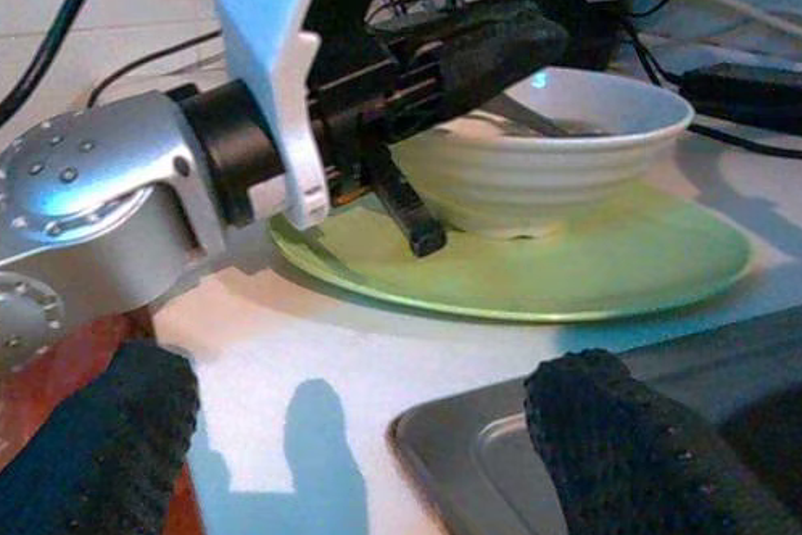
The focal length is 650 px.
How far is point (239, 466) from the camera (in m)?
0.216
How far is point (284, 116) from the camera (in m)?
0.197
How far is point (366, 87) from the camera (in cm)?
21.5
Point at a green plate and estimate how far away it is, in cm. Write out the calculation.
Pixel: (648, 252)
Endpoints: (304, 269), (749, 245)
Apparent size = √((749 − 304)² + (269 − 245)²) = 446 px
Real size ≈ 21.0 cm
Distance from the camera = focal length × real size / apparent size = 650 × 21.0 / 446 = 30.6 cm
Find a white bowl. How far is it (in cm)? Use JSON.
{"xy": [493, 182], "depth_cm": 28.9}
